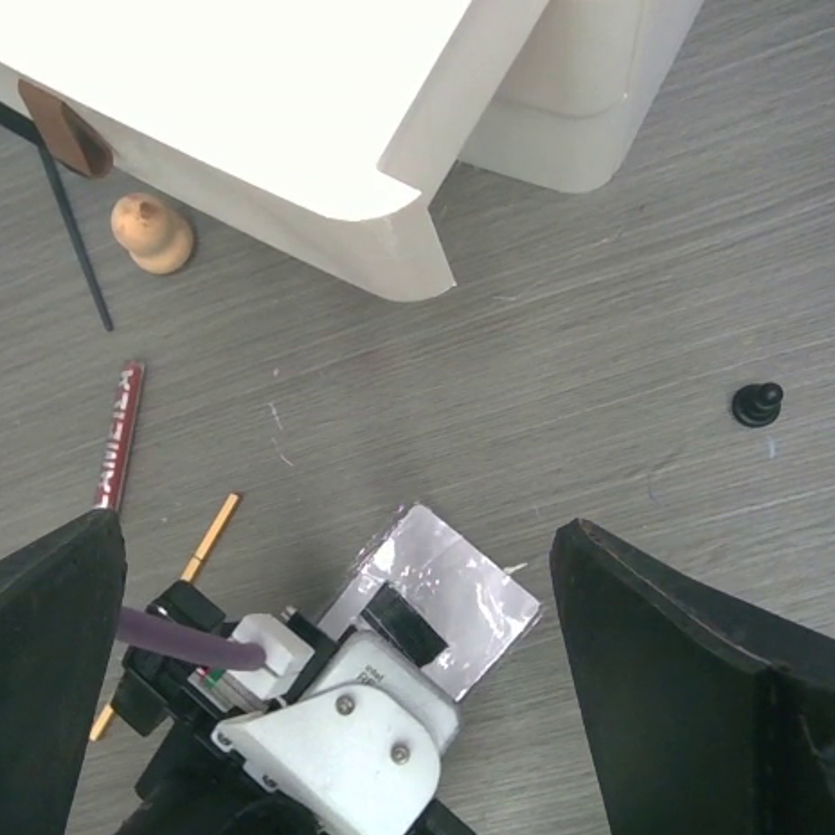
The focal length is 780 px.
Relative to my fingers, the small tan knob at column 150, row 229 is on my left.
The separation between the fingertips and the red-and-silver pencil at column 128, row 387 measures thirty-two centimetres.
